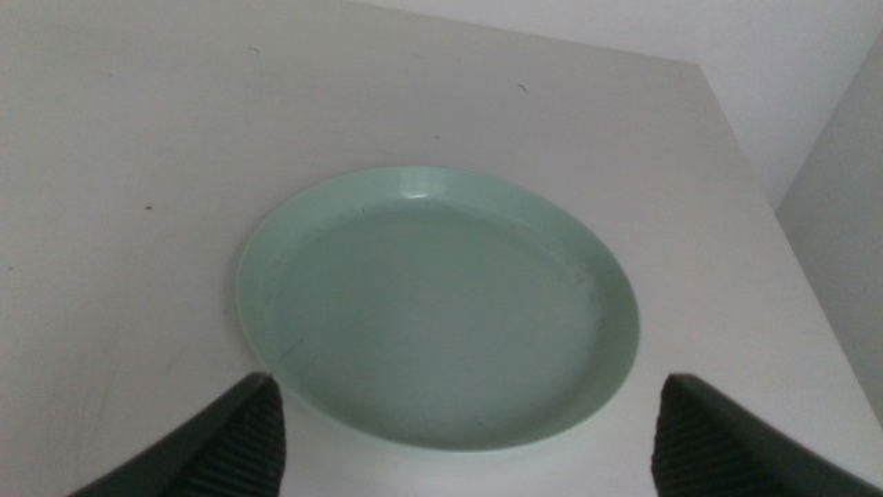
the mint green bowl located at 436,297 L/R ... left
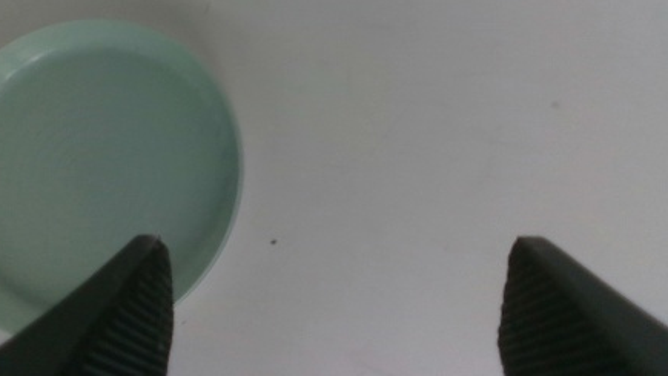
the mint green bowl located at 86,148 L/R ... left
